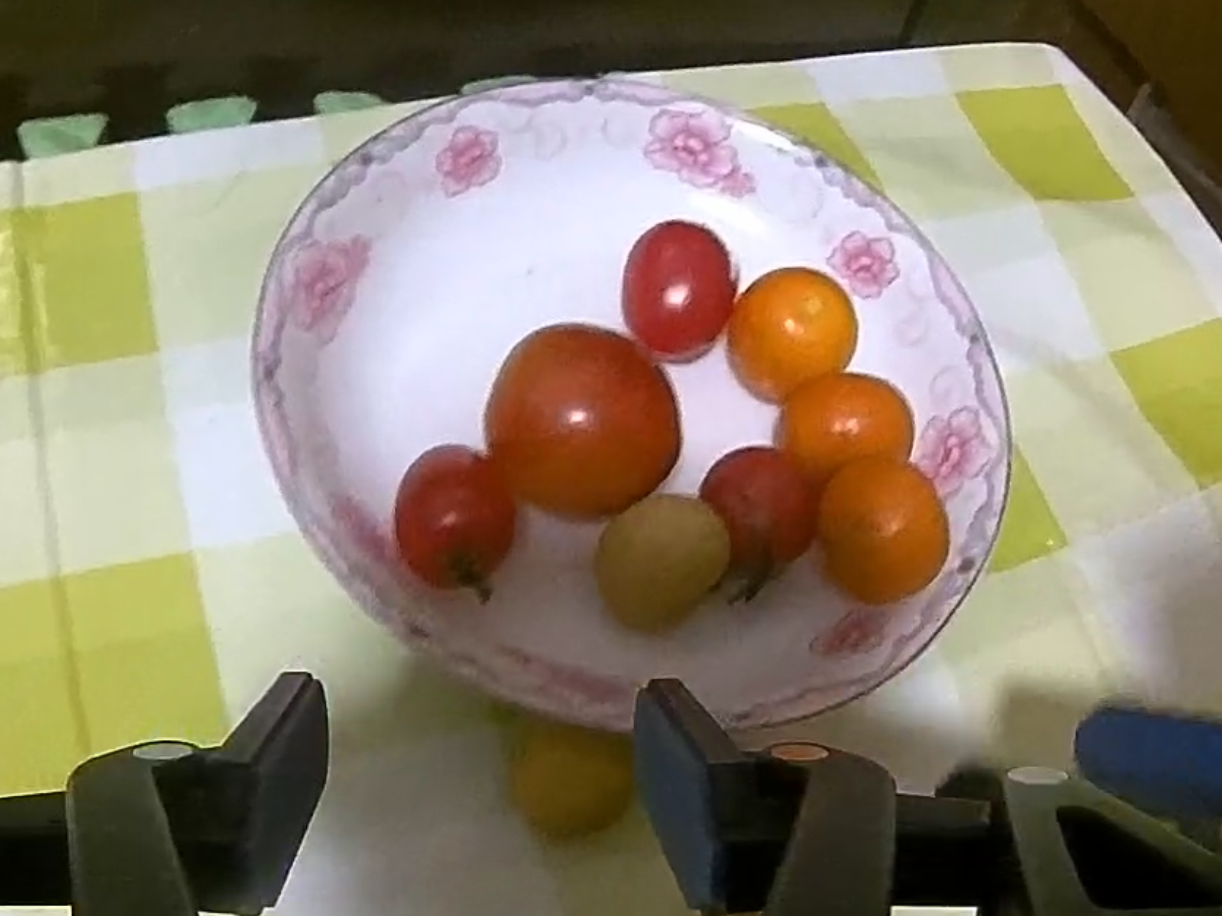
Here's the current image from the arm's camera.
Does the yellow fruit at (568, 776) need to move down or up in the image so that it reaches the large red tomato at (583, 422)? up
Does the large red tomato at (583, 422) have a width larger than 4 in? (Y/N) N
